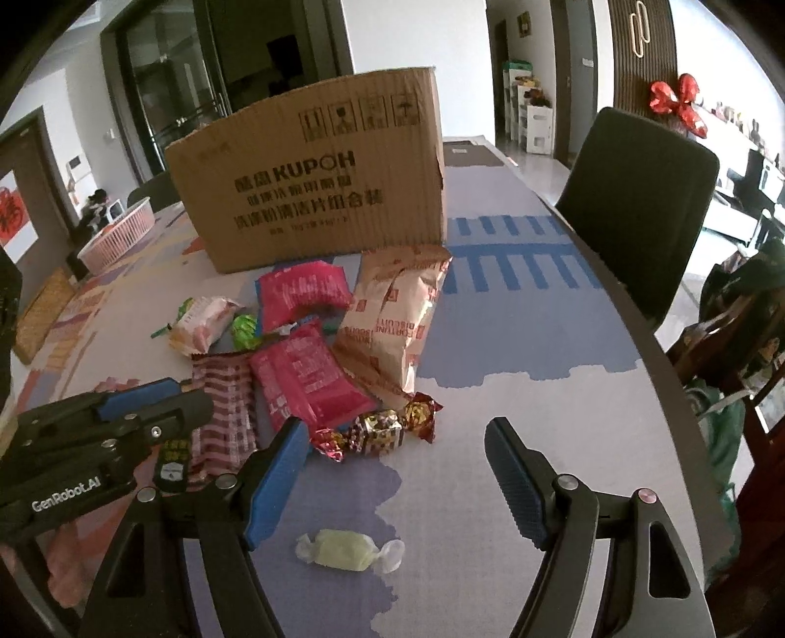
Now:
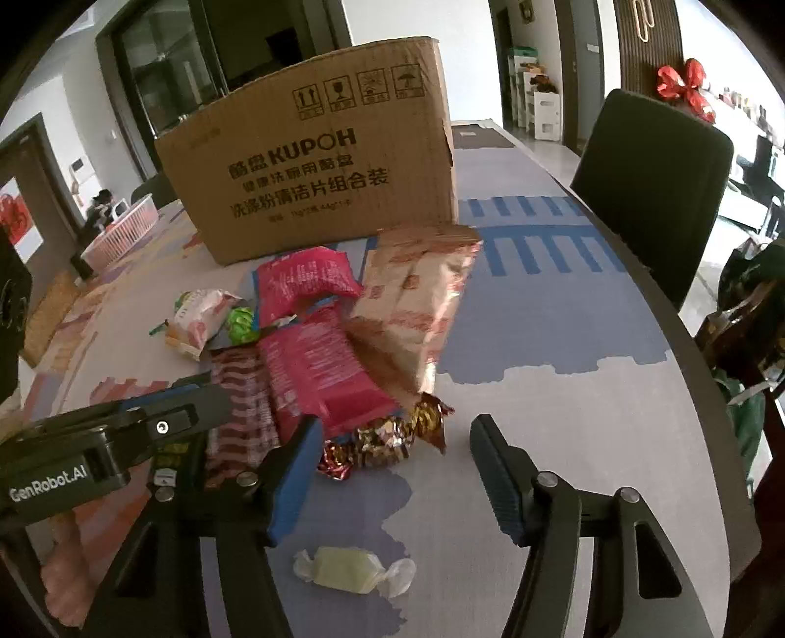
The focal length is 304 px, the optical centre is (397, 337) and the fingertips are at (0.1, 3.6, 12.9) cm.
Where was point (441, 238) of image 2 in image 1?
[417, 257]
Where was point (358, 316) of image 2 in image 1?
[346, 327]
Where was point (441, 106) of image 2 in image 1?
[435, 135]
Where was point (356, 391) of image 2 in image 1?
[340, 394]
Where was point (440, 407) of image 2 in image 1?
[432, 405]
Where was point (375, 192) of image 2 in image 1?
[370, 211]
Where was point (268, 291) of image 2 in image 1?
[271, 300]
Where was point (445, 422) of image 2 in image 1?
[436, 418]
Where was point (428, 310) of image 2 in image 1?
[406, 318]
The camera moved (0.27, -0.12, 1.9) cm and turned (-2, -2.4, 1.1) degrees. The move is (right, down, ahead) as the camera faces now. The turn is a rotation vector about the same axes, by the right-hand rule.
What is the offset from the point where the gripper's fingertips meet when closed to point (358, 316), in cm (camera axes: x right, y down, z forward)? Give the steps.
In image 1: (346, 327)
Lens distortion: too large to triangulate
Depth ≈ 13.9 cm
Right of the camera = (x − centre x) × depth / focal length = (358 − 397) × 13.9 / 304 = -1.8 cm
Down from the camera = (y − centre y) × depth / focal length = (316 − 337) × 13.9 / 304 = -1.0 cm
From the fingertips = (right, down, depth) − fingertips = (-1.8, -1.0, 13.9) − (0.1, 3.6, 12.9) = (-1.9, -4.6, 1.0) cm
Would closing now pinch that exact spot? no
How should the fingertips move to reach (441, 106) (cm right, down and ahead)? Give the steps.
In image 1: (435, 135)
Lens distortion: too large to triangulate
Depth ≈ 14.7 cm
Right of the camera ≈ 2.7 cm
Down from the camera ≈ -14.4 cm
From the fingertips = (right, down, depth) − fingertips = (2.7, -14.4, 14.7) − (0.1, 3.6, 12.9) = (2.6, -18.0, 1.8) cm
Would closing now pinch that exact spot? no
